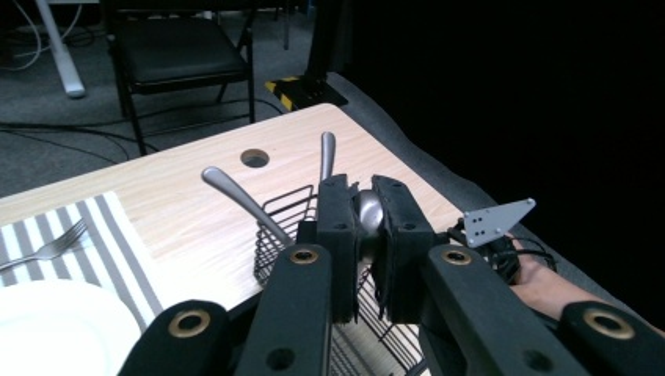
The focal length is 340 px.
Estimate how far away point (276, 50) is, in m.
2.270
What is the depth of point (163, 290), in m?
0.410
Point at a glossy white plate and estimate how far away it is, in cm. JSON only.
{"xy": [69, 332], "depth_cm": 34.9}
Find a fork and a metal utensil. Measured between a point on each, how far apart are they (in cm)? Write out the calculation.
Fork: pixel (54, 248), depth ≈ 41.4 cm
Metal utensil: pixel (214, 176), depth ≈ 31.3 cm
Offset in the image plane ≈ 24.7 cm
Depth offset = 41.4 - 31.3 = 10.1 cm
Distance = √(offset in the image plane² + depth offset²) = √(24.7² + 10.1²) = 26.7 cm
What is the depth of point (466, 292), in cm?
6.2
